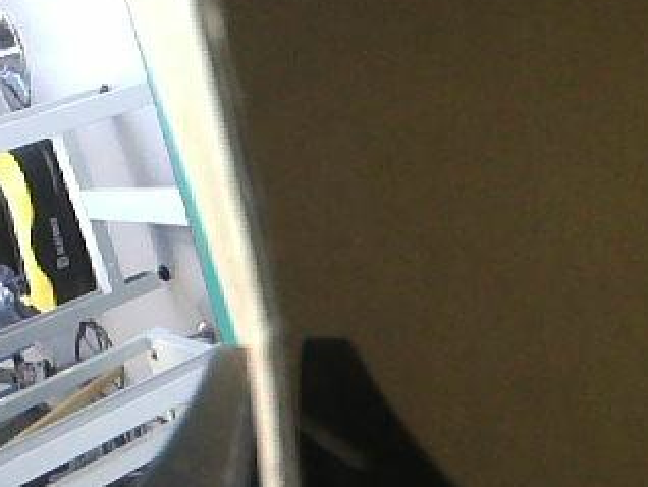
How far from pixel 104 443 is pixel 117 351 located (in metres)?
1.073

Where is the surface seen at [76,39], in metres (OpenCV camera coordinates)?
(-0.788, -0.648, 3.135)

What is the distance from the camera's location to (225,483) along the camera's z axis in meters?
0.086

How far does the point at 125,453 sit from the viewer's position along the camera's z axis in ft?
7.192

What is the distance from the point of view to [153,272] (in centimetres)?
338.1

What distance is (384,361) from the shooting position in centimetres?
16.4

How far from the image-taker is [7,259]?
3.704 m

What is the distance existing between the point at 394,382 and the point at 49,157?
11.317ft

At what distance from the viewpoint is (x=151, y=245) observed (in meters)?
3.320

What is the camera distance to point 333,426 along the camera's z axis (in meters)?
0.096

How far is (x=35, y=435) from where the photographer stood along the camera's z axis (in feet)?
6.572

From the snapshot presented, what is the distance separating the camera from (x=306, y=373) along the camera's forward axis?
0.107m

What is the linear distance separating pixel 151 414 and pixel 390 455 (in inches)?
83.38

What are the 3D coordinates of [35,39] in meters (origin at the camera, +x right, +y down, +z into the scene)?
(-1.001, -0.707, 3.414)

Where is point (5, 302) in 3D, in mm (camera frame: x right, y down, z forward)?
(-1214, 224, 3832)

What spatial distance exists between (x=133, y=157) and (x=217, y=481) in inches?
114.45
